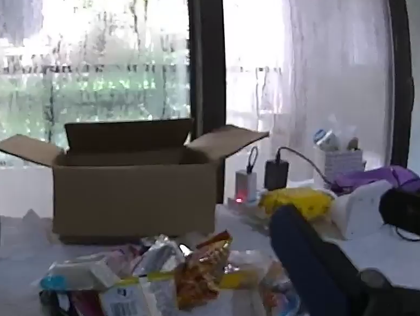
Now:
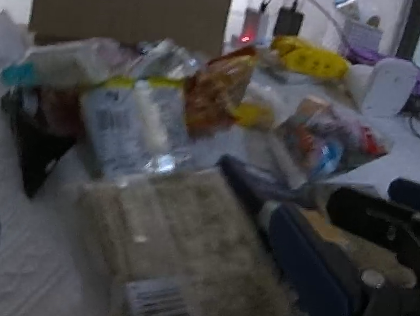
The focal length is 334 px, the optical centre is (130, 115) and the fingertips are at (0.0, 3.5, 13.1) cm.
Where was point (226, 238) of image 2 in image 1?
out of view
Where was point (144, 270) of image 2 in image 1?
out of view
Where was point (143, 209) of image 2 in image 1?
out of view
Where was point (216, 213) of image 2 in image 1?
out of view
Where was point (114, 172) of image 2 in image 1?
out of view
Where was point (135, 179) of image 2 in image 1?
out of view
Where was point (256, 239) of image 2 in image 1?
out of view
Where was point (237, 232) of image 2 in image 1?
out of view
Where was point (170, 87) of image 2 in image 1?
[164, 278]
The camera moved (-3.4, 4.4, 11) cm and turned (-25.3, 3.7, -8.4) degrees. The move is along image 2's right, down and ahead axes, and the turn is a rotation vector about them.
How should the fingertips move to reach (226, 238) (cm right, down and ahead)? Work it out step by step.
Same point in image 1: out of view, so can't triangulate
Depth ≈ 15.8 cm
Right of the camera ≈ 4.9 cm
Down from the camera ≈ 6.3 cm
Offset = (right, down, depth) - fingertips = (4.9, 6.3, 15.8) - (0.0, 3.5, 13.1) = (4.9, 2.8, 2.7) cm
Between the fingers? no
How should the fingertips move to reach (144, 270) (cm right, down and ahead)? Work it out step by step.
Same point in image 1: out of view, so can't triangulate
Depth ≈ 13.4 cm
Right of the camera ≈ 0.6 cm
Down from the camera ≈ 6.7 cm
Offset = (right, down, depth) - fingertips = (0.6, 6.7, 13.4) - (0.0, 3.5, 13.1) = (0.6, 3.2, 0.3) cm
Between the fingers? no
